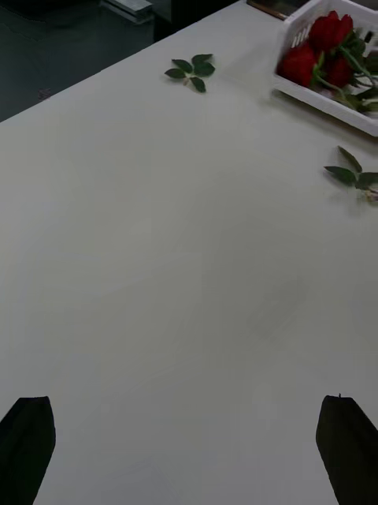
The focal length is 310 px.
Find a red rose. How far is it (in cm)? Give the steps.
Position in the image: (328, 32)
Edges: (318, 18), (341, 42)
Span in the image = sqrt((341 - 318)^2 + (42 - 18)^2) = 33 px
True span: about 6.4 cm
Distance from the camera = focal length * true span / span in the image = 310 * 6.4 / 33 = 60.1 cm
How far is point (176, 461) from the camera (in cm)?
29.5
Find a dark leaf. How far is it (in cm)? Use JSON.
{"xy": [198, 84], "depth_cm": 62.3}
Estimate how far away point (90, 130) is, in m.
0.518
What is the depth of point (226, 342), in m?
0.361
